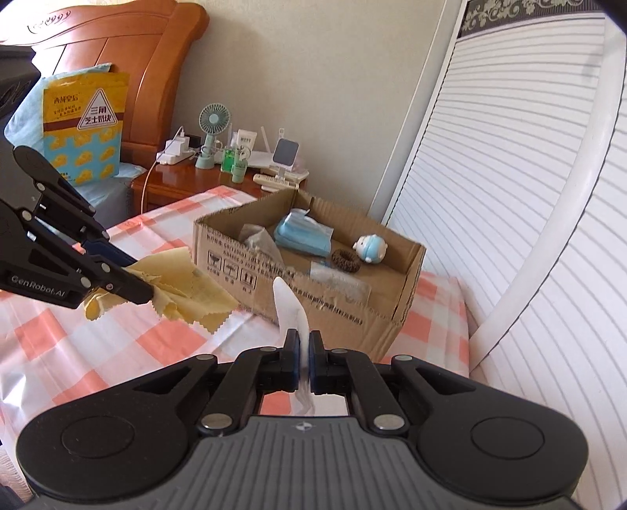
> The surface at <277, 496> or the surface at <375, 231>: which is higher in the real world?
surface at <277, 496>
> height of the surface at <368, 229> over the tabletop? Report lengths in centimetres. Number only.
5
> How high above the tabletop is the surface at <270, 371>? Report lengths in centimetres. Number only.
16
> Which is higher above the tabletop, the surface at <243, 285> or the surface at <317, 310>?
surface at <317, 310>
